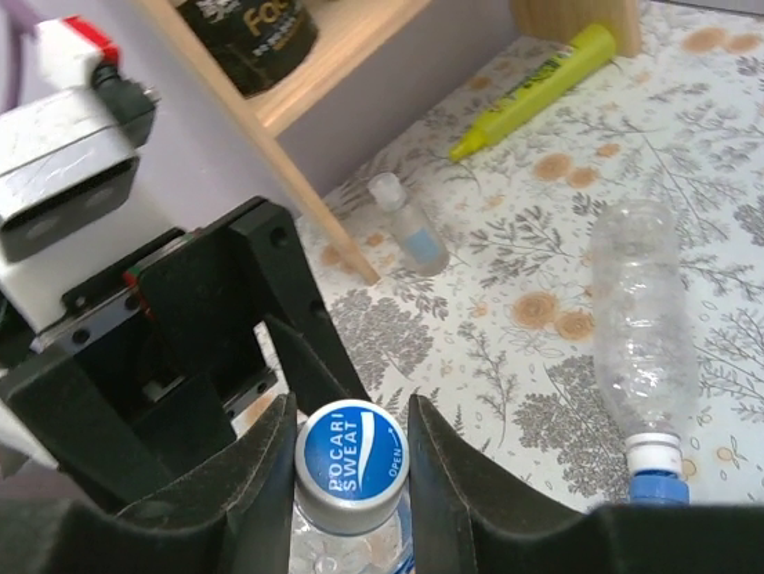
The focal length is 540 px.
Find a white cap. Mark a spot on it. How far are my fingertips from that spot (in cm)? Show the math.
Where the fingertips would meet: pixel (356, 408), depth ~ 14.9 cm
White cap: pixel (390, 194), depth ~ 49.8 cm
Forward = object depth - fingertip depth = 49.8 - 14.9 = 34.9 cm
Right of the fingertips ~ 2.8 cm
Down from the fingertips ~ -15.1 cm
Straight-line distance = sqrt(forward**2 + right**2 + down**2) = sqrt(34.9**2 + 2.8**2 + (-15.1)**2) = 38.1 cm
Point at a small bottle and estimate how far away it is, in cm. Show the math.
Position in the image: (413, 231)
Edge pixels: (392, 233), (426, 213)
Apparent size = sqrt((426 - 392)**2 + (233 - 213)**2) = 39 px
True size ~ 3.7 cm
Depth = focal length * true size / apparent size = 540 * 3.7 / 39 = 51.2 cm
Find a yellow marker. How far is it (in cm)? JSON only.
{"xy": [589, 51], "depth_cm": 59.4}
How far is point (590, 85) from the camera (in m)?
0.60
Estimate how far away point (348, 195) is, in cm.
72.6
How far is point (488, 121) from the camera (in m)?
0.62
